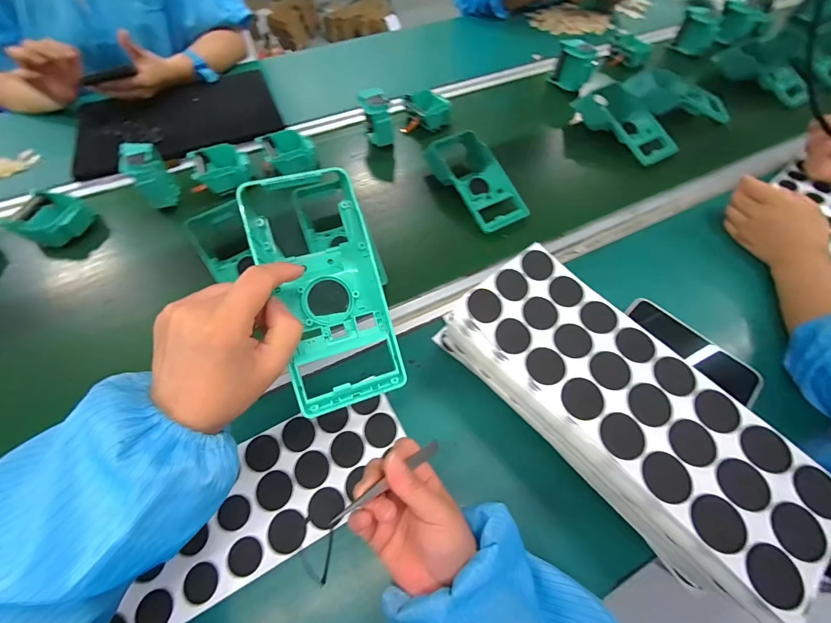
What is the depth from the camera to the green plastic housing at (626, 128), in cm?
63.5
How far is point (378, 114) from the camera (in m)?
0.576
